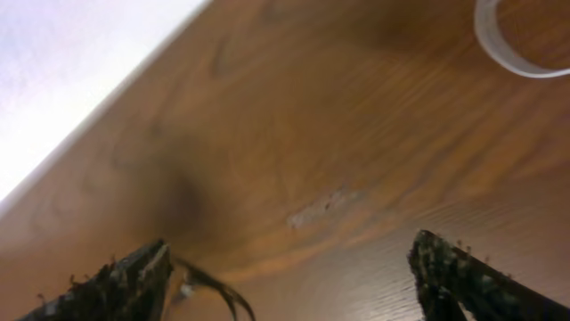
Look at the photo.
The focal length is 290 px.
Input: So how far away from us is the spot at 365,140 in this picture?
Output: 0.283 m.
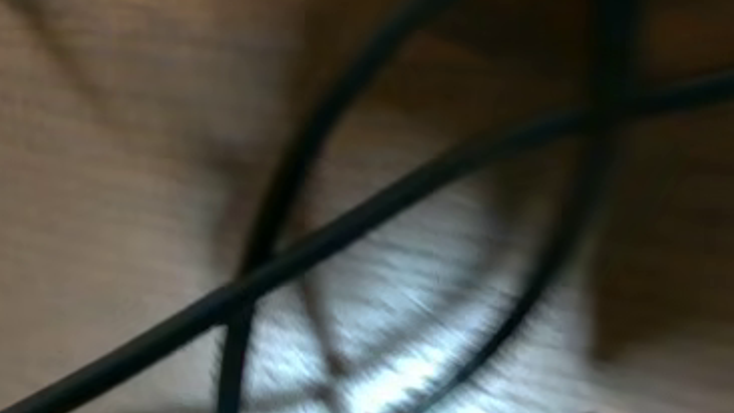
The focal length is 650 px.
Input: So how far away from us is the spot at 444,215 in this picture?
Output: 0.112 m.
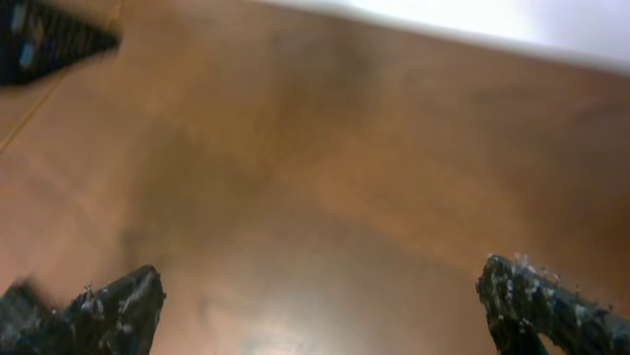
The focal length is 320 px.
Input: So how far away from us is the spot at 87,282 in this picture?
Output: 0.554 m.
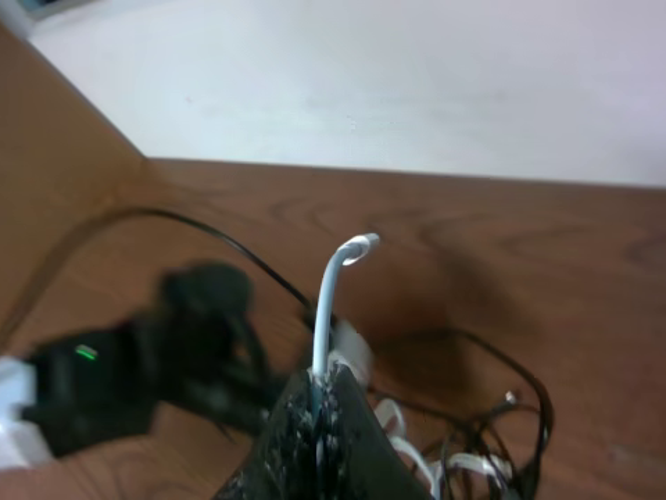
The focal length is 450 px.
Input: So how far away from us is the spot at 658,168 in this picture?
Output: 0.522 m.
